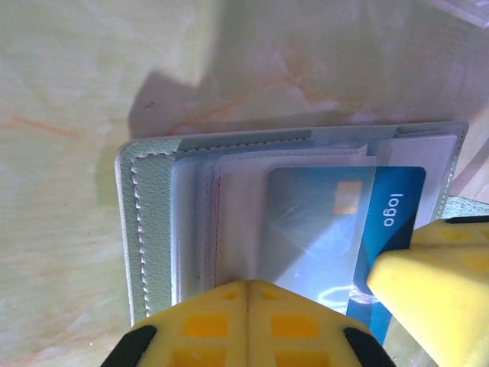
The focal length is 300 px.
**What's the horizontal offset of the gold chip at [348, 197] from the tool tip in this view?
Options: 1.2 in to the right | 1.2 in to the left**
1.2 in to the right

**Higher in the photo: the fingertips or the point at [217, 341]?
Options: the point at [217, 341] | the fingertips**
the fingertips

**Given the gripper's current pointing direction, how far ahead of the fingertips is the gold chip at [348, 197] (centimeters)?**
1.2 cm.

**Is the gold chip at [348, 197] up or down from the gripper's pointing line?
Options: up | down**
up

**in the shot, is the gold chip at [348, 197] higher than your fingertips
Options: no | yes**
yes

